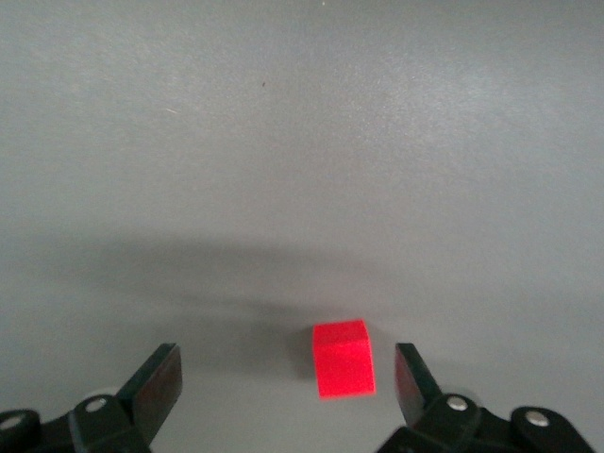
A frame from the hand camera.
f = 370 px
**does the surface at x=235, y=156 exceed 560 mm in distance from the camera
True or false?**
false

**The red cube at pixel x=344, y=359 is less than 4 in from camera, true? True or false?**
false

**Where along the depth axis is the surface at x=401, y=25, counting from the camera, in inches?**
Looks like 9.1 in.

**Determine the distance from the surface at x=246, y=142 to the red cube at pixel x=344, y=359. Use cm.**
Just about 15.3 cm.

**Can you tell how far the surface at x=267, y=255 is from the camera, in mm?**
Approximately 251 mm.

